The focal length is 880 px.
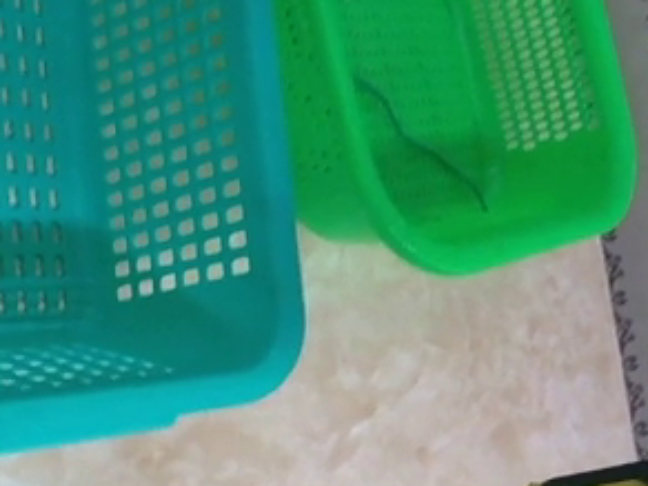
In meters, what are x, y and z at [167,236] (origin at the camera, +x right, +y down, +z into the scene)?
(-0.065, -0.003, 0.379)

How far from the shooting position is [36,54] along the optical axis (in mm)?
407

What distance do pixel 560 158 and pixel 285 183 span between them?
29.5cm

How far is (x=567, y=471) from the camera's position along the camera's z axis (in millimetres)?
615

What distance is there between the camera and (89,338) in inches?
15.18

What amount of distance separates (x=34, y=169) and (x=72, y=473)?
0.438 ft

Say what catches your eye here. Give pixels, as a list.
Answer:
- dark cable [418,145]

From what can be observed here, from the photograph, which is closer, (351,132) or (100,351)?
(100,351)

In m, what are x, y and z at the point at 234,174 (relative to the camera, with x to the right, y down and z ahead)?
(-0.035, -0.027, 0.359)

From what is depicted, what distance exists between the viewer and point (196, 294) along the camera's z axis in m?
0.367

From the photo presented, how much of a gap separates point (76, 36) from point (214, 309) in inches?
6.02

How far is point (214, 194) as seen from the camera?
364mm

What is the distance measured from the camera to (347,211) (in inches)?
17.61

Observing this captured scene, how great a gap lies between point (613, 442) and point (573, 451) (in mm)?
56

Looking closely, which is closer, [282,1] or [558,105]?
[282,1]

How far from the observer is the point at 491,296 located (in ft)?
1.956

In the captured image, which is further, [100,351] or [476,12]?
[476,12]

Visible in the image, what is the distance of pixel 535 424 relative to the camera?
23.67 inches
